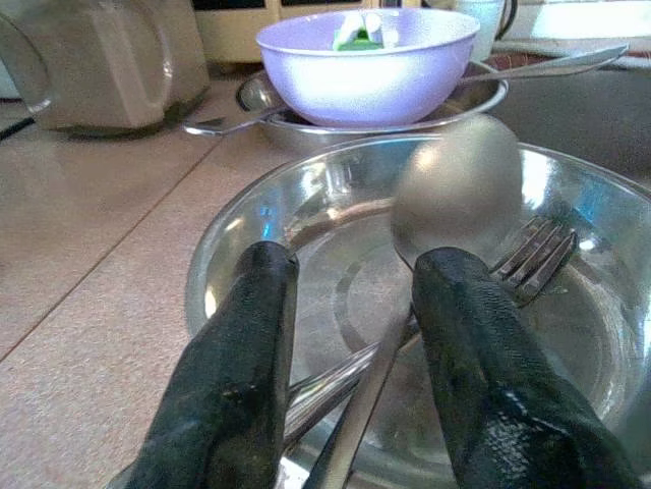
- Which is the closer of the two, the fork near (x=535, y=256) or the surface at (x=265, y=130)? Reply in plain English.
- The fork near (x=535, y=256) is nearer the lens.
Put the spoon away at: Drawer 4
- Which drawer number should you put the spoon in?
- Drawer 4
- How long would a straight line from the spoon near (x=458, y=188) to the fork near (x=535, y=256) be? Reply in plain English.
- 41 millimeters
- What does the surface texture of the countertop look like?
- Fine speckles
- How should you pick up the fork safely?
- Grip it by the handle and keep the tines pointed away from people.
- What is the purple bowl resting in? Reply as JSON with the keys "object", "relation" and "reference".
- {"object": "purple bowl", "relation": "in", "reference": "metal dish"}
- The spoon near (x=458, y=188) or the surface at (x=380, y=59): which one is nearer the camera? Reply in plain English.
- That would be the spoon near (x=458, y=188).
